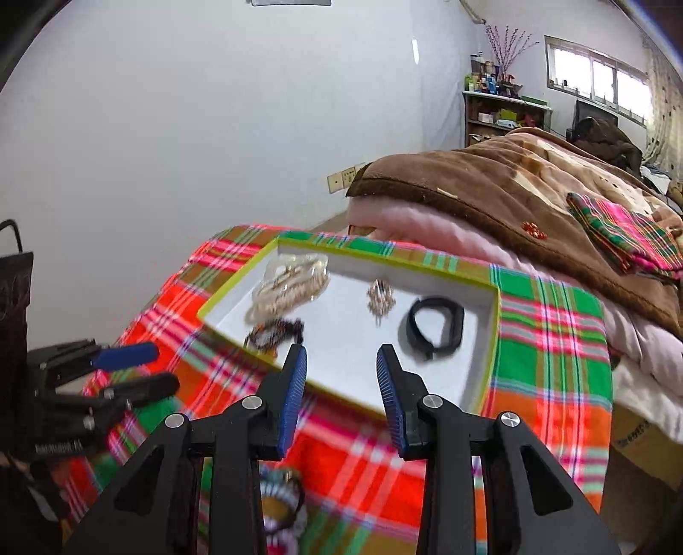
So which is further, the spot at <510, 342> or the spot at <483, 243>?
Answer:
It would be the spot at <483, 243>.
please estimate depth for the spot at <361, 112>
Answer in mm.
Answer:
I'd say 1093 mm.
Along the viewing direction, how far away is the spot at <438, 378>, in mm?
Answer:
That's 200 mm.
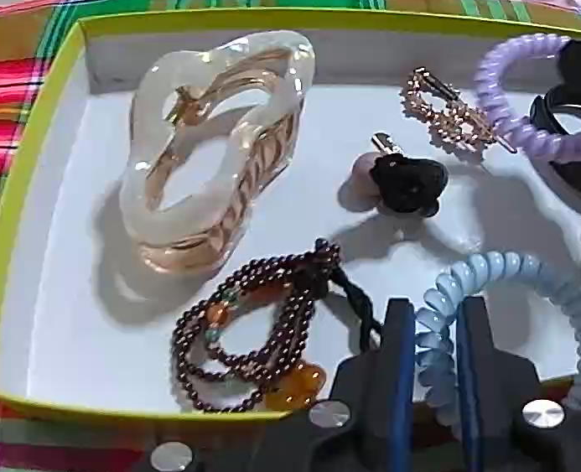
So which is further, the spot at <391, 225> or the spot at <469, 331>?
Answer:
It would be the spot at <391, 225>.
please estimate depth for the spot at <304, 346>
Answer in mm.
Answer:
I'd say 149 mm.
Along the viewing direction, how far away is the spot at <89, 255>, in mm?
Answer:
That's 174 mm.
